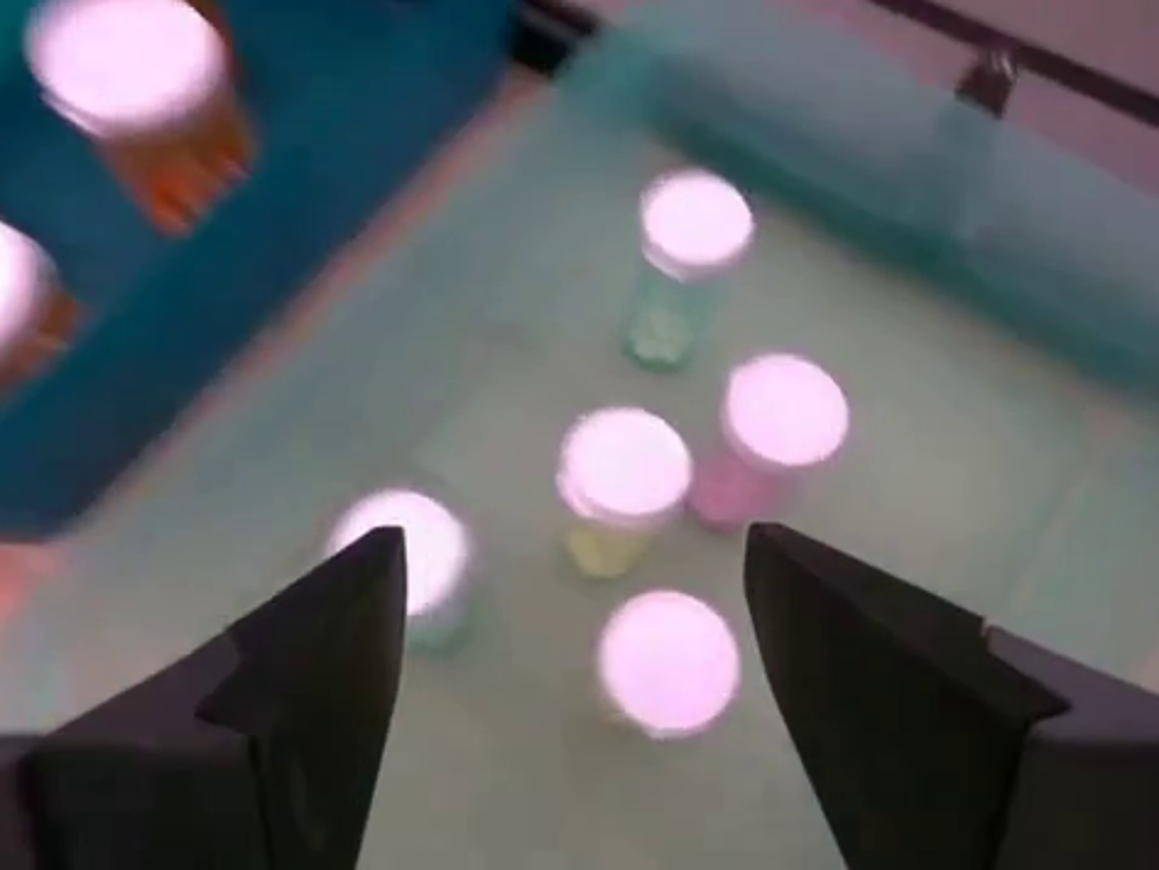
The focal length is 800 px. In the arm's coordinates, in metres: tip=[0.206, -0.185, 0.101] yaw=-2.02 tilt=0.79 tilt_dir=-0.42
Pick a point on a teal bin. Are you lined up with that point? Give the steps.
Teal bin: at (1096, 405)
Spot straight below the gripper: (560, 674)
Error right in the picture ≈ 0.160 m
Error up in the picture ≈ 0.076 m
Picture right, in the arm's axes = (cos(yaw), sin(yaw)) = (cos(-2.02), sin(-2.02)) = (-0.434, -0.901)
Picture up, in the arm's axes = (-sin(yaw), cos(yaw)) = (0.901, -0.434)
Move = error right · picture right + error up · picture up = 0.160 · (-0.434, -0.901) + 0.076 · (0.901, -0.434) = (-0.001, -0.177) m
Target = tip + move = (0.206, -0.185) + (-0.001, -0.177) = (0.205, -0.362) m
Distance to move = √((-0.001)² + (-0.177)²) = 0.177 m
Lined up (within 0.02 m)? 0.177 ≥ 0.02, so no
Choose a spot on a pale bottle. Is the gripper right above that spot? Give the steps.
Pale bottle: at (672, 658)
Spot straight below the gripper: (560, 674)
Error right in the picture ≈ 0.021 m
Error up in the picture ≈ -0.003 m
Picture right, in the arm's axes = (cos(yaw), sin(yaw)) = (cos(-2.02), sin(-2.02)) = (-0.434, -0.901)
Picture up, in the arm's axes = (-sin(yaw), cos(yaw)) = (0.901, -0.434)
Move = error right · picture right + error up · picture up = 0.021 · (-0.434, -0.901) + (-0.003) · (0.901, -0.434) = (-0.012, -0.018) m
Target = tip + move = (0.206, -0.185) + (-0.012, -0.018) = (0.194, -0.203) m
Distance to move = √((-0.012)² + (-0.018)²) = 0.022 m
Lined up (within 0.02 m)? 0.022 ≥ 0.02, so no
